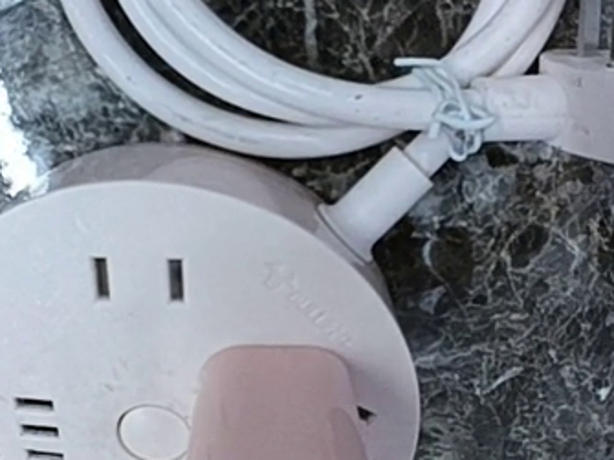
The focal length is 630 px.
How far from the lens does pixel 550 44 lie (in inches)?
4.64

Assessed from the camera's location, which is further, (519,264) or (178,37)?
(519,264)

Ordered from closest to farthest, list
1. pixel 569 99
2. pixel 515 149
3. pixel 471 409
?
pixel 569 99 < pixel 515 149 < pixel 471 409

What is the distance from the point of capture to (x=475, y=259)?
0.14 meters

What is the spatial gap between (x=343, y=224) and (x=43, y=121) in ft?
0.21

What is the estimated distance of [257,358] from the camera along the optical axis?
0.334 ft

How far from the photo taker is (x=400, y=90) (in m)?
0.10

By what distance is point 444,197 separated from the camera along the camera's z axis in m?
0.13

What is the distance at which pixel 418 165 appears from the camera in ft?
0.36

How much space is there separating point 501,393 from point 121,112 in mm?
110

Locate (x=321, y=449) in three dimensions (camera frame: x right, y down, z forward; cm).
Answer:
(0.2, 2.9, 8.0)

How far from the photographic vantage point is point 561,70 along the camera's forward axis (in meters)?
0.10

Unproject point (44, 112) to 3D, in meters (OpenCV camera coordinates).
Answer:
(-0.053, -0.023, 0.119)

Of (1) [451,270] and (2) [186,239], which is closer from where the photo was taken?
(2) [186,239]

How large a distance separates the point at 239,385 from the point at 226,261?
20 mm

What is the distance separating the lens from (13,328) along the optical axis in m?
0.10

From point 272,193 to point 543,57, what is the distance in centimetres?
5.5

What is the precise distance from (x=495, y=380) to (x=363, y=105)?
8.1 centimetres

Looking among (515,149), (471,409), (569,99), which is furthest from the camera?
(471,409)

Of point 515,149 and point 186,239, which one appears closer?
point 186,239

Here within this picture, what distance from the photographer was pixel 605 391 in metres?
0.15

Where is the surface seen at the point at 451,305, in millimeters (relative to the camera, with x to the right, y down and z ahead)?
(33, 17, 139)
